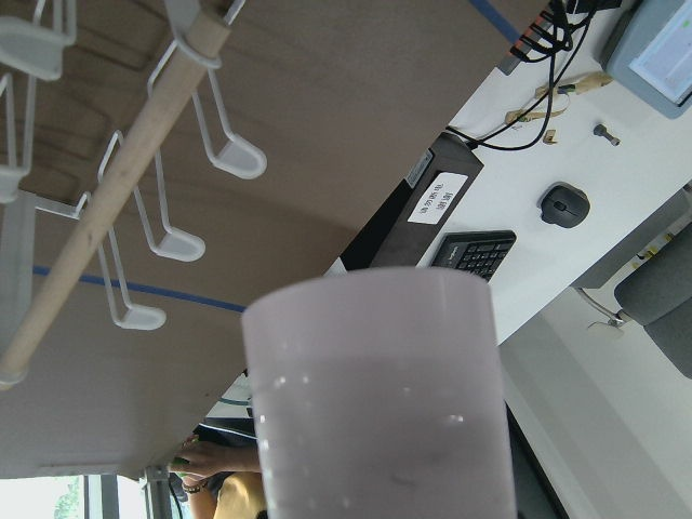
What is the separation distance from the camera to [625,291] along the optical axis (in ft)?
6.094

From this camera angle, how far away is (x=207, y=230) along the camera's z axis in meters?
0.486

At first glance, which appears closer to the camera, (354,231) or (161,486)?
(354,231)

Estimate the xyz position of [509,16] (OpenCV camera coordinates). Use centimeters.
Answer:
(14.1, -21.0, 43.4)

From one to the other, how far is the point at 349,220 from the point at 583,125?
16.33 inches

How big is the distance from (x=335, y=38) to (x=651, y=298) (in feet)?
5.919

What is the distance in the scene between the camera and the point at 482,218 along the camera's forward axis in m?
0.799

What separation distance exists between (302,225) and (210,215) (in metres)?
0.097

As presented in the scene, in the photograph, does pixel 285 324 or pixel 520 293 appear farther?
pixel 520 293

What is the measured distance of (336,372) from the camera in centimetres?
10.2

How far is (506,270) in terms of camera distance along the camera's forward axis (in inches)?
37.08

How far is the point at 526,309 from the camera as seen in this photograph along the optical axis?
108.3 cm

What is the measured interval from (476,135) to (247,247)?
345mm

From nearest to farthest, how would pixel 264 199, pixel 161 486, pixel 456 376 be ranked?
pixel 456 376 < pixel 264 199 < pixel 161 486

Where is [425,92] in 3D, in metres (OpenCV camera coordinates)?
(0.072, -0.152, 0.460)

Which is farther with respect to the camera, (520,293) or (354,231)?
(520,293)

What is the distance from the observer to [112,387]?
60.7cm

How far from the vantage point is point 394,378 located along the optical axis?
96 millimetres

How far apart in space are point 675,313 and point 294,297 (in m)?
2.023

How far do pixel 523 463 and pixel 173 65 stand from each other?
43.8 cm

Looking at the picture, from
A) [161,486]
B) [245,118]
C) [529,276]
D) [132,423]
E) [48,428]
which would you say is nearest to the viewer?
[245,118]

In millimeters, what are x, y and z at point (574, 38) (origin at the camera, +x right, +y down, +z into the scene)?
(274, -265, 602)

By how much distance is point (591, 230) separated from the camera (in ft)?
3.105
